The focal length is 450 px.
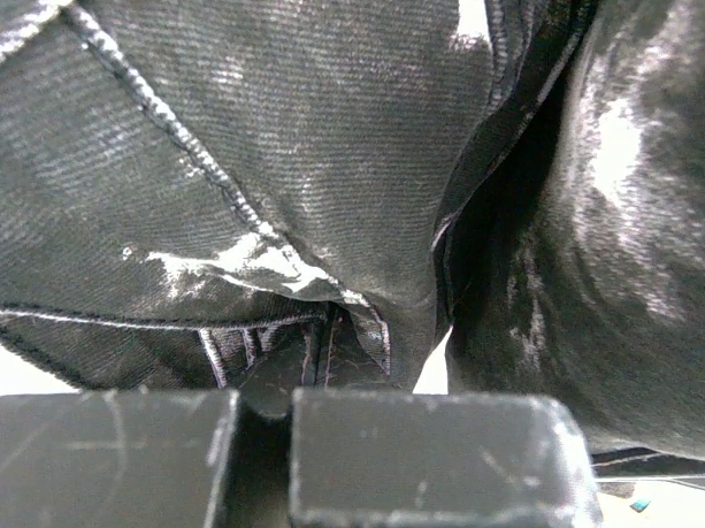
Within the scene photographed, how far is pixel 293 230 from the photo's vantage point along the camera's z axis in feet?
0.257

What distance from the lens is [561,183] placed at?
0.324 feet

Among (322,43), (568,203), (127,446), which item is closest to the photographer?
(127,446)

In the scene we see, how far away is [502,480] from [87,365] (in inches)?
3.41

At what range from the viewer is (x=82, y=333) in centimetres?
8.4

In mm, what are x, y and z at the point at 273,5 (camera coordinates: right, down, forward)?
(-10, -34, 58)

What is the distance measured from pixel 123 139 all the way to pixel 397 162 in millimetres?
45

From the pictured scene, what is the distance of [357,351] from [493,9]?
0.072 metres

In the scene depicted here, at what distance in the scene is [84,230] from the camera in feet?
0.215

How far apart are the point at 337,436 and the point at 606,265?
0.250 feet

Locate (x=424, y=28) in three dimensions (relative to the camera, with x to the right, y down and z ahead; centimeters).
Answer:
(1.2, -3.8, 7.2)

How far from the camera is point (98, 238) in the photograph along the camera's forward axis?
68mm

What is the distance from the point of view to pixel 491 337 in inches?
5.36

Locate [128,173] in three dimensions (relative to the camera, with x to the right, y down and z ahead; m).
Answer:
(-0.030, -0.012, 0.060)

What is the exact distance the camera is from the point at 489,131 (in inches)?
4.24

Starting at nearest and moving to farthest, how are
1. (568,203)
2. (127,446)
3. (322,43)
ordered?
(127,446), (322,43), (568,203)

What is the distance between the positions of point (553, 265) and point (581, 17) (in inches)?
2.06

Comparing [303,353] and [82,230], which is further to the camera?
[303,353]

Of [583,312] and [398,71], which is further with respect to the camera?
[583,312]

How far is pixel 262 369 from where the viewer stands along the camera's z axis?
9.0 cm

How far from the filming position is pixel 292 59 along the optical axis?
0.063m

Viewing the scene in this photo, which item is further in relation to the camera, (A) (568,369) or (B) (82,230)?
(A) (568,369)
